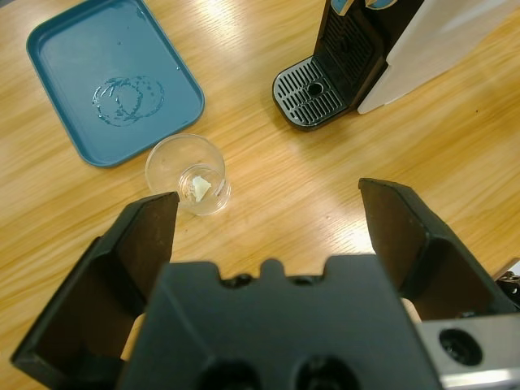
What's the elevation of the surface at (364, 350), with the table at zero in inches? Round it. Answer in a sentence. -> It's 10 inches up.
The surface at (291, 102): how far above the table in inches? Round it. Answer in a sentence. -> It's 1 inch up.
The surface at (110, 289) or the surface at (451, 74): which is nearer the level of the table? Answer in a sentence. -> The surface at (451, 74) is lower.
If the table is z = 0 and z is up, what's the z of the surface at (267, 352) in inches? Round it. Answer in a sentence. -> Its height is 10 inches.
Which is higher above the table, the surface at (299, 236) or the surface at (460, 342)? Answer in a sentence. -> It's the surface at (460, 342).
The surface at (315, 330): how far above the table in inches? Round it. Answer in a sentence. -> Its height is 10 inches.
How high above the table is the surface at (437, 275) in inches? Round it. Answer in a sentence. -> It's 9 inches up.
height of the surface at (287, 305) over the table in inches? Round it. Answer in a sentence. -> It's 10 inches up.
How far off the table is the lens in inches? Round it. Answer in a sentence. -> It's 12 inches up.
